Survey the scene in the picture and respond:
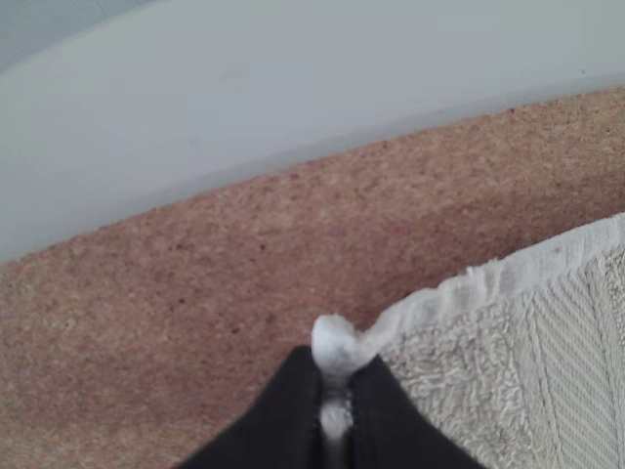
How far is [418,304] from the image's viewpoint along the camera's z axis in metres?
0.110

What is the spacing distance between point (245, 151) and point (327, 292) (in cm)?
3.2

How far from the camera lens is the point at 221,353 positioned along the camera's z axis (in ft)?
0.339

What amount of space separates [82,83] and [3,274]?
0.046 m

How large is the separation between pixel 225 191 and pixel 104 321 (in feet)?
0.121

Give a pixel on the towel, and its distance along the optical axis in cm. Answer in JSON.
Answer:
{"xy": [469, 382], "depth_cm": 11.5}

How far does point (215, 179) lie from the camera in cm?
10.5

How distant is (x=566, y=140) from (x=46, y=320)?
12.2 centimetres

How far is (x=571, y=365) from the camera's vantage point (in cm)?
11.7

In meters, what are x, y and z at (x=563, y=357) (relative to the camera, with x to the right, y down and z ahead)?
(0.055, 0.027, 0.117)

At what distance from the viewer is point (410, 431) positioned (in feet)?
0.229

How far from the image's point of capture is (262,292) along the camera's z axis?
10.4 cm

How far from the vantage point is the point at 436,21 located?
0.110 metres

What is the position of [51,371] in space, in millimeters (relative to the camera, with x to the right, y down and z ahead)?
(-63, 28, 100)

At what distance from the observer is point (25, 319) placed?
0.325 ft
